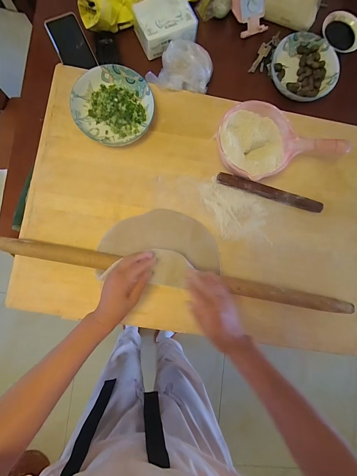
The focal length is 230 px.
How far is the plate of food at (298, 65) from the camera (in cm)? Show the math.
Opposite edges: (305, 31), (305, 102)
True size ≈ 18.5 cm
Size in pixels = 102 - 31 = 71 px
Distance from the camera = focal length · true size / size in pixels = 230 · 18.5 / 71 = 59.9 cm
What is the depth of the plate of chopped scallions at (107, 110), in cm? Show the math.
Opposite edges: (69, 105), (154, 105)
True size ≈ 19.0 cm
Size in pixels = 154 - 69 = 85 px
Distance from the camera = focal length · true size / size in pixels = 230 · 19.0 / 85 = 51.4 cm
